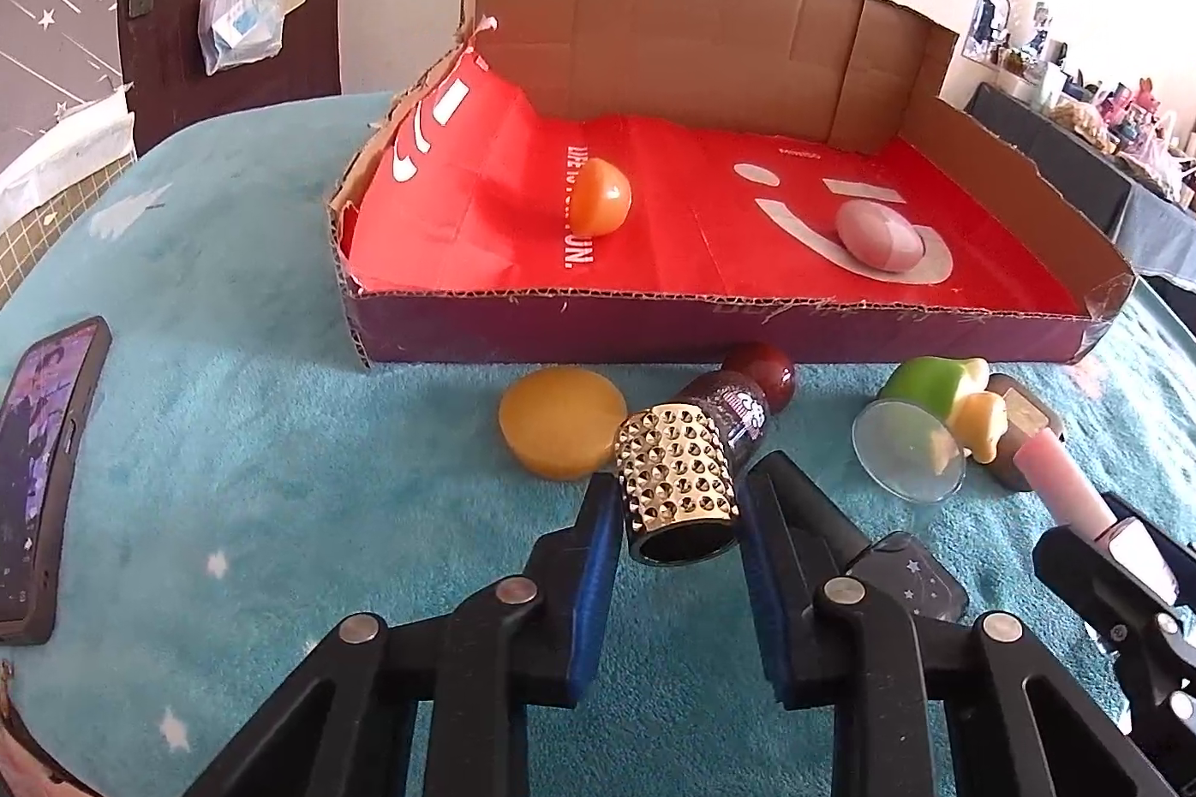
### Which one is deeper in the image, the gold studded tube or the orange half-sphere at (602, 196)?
orange half-sphere

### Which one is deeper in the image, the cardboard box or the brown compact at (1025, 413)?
cardboard box

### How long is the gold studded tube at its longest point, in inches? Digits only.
1.5

